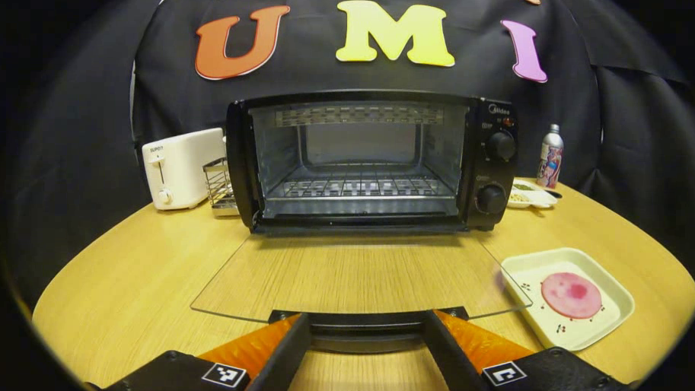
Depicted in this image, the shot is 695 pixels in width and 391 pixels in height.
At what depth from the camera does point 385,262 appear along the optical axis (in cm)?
24.6

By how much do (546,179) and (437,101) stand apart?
0.459 meters

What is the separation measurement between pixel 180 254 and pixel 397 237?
29.3 cm

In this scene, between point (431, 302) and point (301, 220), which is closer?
point (431, 302)

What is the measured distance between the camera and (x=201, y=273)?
0.229m

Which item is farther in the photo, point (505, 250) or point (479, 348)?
point (505, 250)

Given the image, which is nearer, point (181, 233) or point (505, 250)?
point (505, 250)

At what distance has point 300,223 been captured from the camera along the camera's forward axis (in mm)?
282

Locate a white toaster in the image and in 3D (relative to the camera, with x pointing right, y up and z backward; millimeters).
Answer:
(181, 168), at (-305, 63, -368)

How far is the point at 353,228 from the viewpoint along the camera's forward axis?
0.280 m

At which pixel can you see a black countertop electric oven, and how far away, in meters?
(371, 164), 0.458 meters

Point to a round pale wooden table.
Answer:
(135, 278)

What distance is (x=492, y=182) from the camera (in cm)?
24.3

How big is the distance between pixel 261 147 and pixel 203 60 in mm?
578

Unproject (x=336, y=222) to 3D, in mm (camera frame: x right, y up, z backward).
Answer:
(-13, -35, -280)

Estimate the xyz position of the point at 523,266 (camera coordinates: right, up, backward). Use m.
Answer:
(0.191, -0.085, -0.204)

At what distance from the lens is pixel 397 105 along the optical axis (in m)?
0.232

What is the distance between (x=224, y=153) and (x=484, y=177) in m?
0.548

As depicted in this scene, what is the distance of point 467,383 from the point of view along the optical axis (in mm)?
57

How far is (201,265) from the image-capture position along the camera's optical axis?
0.805 feet
